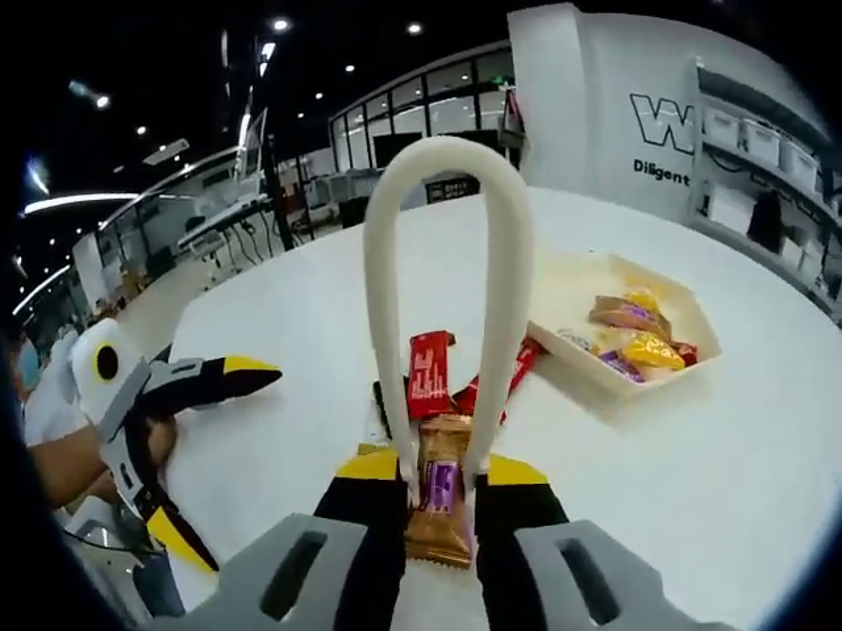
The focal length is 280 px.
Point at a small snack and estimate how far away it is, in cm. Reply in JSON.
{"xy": [428, 397], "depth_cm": 16.8}
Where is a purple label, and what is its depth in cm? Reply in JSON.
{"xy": [442, 473], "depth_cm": 11.0}
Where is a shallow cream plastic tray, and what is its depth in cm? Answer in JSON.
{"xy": [569, 281], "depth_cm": 29.2}
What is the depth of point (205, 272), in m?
2.589
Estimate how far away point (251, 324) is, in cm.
29.5
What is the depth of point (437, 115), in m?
3.092
